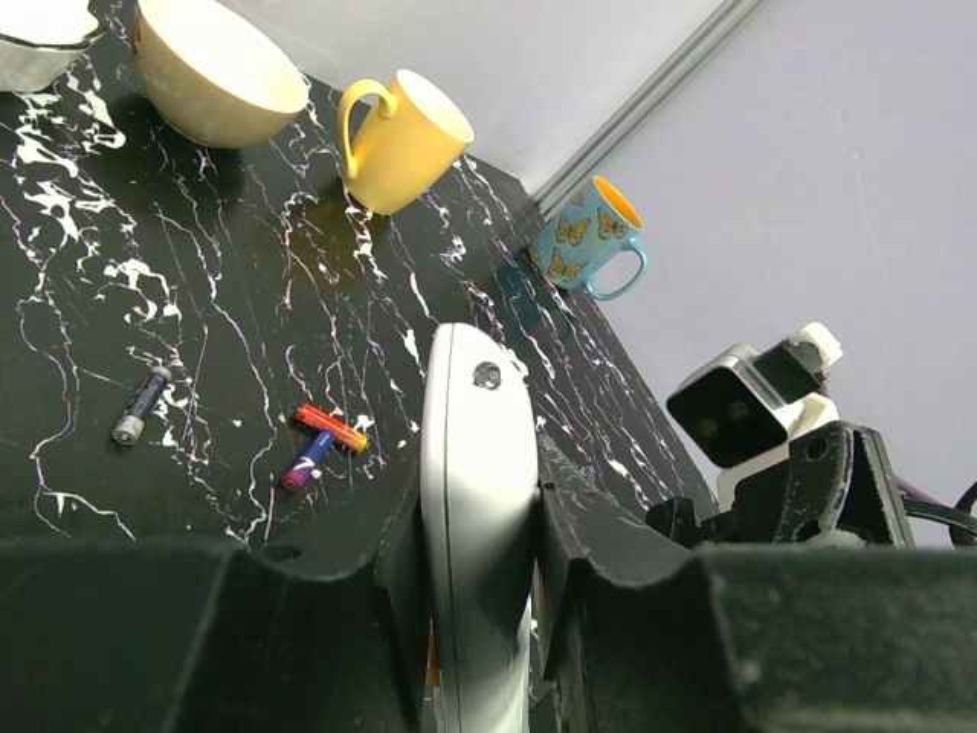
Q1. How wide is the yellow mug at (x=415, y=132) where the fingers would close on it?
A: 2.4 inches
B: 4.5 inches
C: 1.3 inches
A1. B

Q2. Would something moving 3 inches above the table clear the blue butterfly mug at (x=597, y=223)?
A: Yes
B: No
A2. B

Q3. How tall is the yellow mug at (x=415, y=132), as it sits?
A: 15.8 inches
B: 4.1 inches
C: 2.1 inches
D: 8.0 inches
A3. B

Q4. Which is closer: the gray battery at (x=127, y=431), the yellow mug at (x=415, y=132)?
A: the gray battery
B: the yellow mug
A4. A

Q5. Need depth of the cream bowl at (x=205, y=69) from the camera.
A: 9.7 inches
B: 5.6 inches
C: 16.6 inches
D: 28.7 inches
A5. C

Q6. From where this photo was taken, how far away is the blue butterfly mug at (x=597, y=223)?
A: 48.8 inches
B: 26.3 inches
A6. B

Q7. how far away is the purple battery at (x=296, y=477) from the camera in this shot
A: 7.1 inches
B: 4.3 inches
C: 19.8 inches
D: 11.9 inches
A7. D

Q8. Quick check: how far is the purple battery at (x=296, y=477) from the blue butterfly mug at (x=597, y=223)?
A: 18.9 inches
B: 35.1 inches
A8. A

